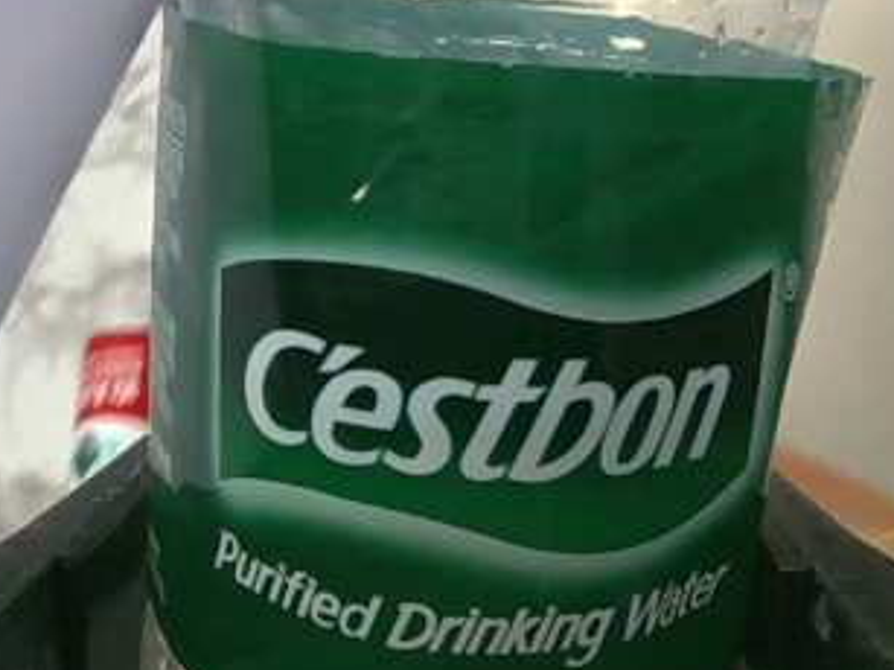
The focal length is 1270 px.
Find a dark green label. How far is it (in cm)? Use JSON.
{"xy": [484, 249], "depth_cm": 8.3}
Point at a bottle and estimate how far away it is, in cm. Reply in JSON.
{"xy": [374, 610], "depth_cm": 9.2}
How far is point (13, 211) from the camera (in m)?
0.87
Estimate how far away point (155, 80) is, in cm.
83.4
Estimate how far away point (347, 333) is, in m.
0.09
